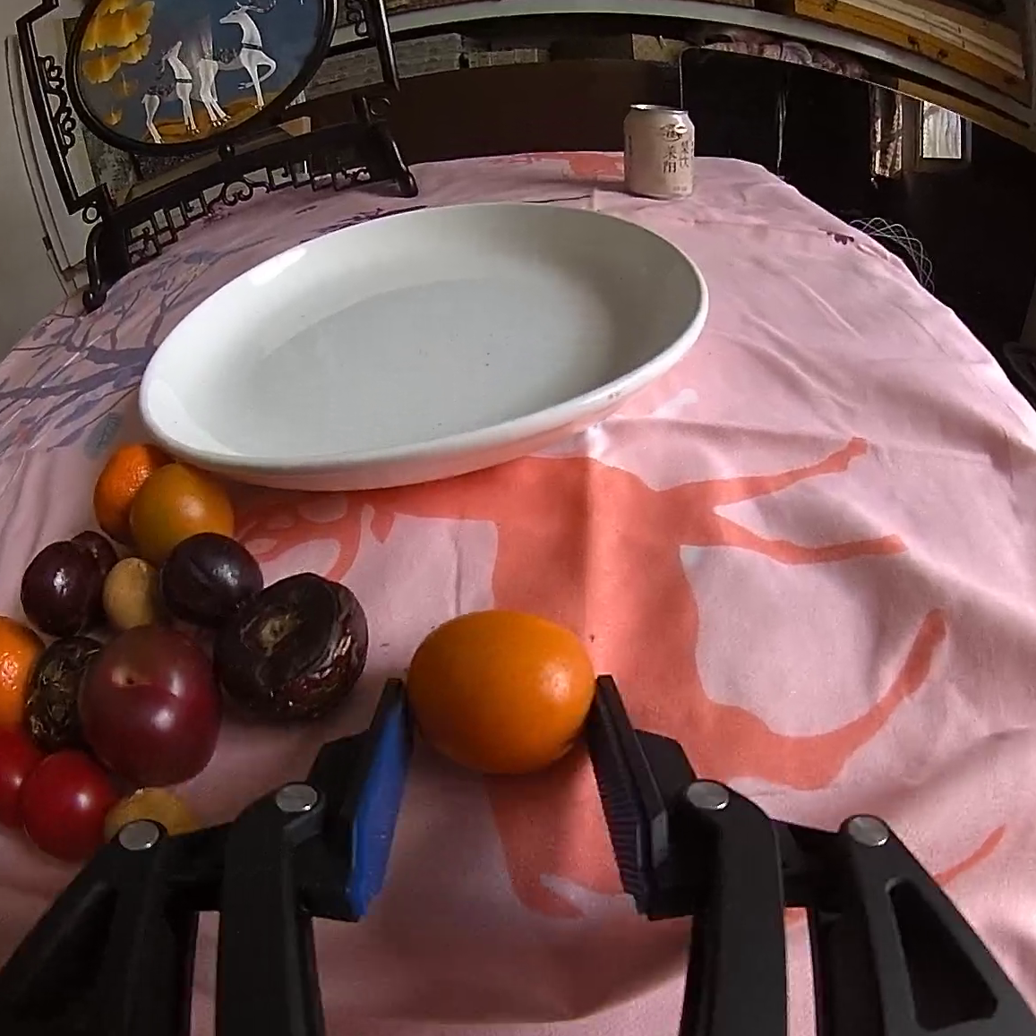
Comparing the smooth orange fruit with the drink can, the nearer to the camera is the smooth orange fruit.
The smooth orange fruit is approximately 0.038 m in width.
